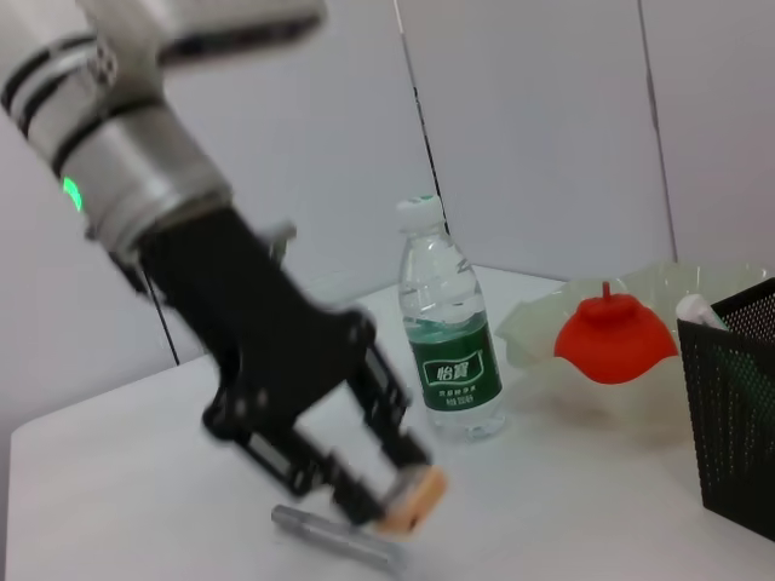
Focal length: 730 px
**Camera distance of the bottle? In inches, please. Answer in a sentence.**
The picture puts the bottle at a depth of 19.7 inches.

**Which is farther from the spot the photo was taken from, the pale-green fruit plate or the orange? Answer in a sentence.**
Of the pale-green fruit plate and the orange, the more distant from the viewpoint is the pale-green fruit plate.

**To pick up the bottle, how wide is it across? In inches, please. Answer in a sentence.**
The bottle is roughly 2.3 inches across.

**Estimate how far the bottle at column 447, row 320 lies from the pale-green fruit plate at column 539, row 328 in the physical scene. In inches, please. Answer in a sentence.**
Measured in 3D, the distance from the pale-green fruit plate to the bottle is 5.2 inches.

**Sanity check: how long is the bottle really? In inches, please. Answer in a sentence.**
The longest side of the bottle is approximately 7.1 inches.

